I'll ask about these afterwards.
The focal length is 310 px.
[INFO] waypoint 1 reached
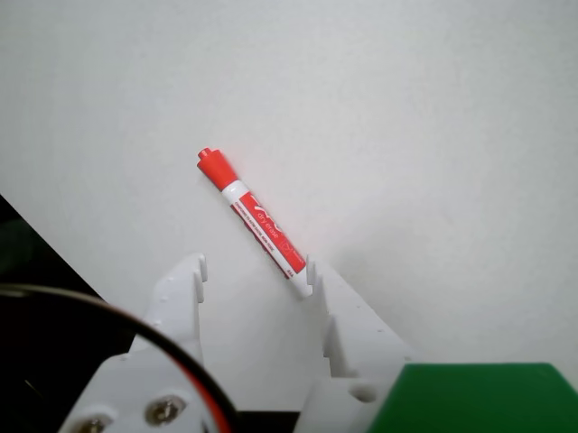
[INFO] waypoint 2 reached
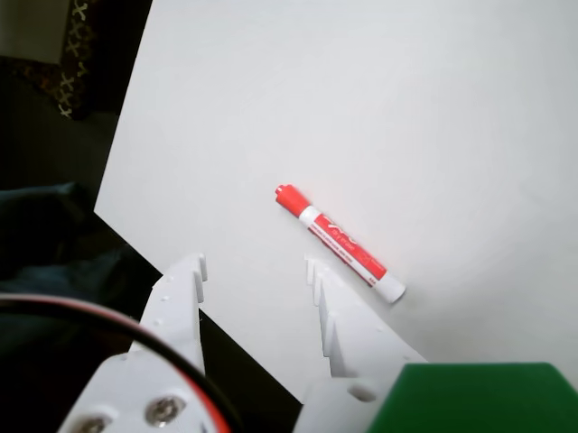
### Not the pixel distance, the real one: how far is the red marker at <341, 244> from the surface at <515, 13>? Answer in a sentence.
As the crow flies, the red marker at <341, 244> to the surface at <515, 13> is 17.1 centimeters.

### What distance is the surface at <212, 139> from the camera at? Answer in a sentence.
The camera sees the surface at <212, 139> at a depth of 28.2 centimeters.

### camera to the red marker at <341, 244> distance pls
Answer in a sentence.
From the viewpoint of this photo, the red marker at <341, 244> is 23.2 centimeters away.

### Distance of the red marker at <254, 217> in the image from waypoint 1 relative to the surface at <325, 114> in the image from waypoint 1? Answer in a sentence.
The surface at <325, 114> in the image from waypoint 1 and the red marker at <254, 217> in the image from waypoint 1 sit about 8.1 centimeters from each other.

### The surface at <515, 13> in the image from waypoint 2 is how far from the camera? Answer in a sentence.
Seen from the camera, the surface at <515, 13> in the image from waypoint 2 lies at a depth of 17.1 centimeters.

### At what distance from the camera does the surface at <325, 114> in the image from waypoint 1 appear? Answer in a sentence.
The surface at <325, 114> in the image from waypoint 1 appears at a camera distance of 19.7 centimeters.

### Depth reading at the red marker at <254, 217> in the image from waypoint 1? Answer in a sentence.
The red marker at <254, 217> in the image from waypoint 1 has a depth from the camera of 20.8 centimeters.

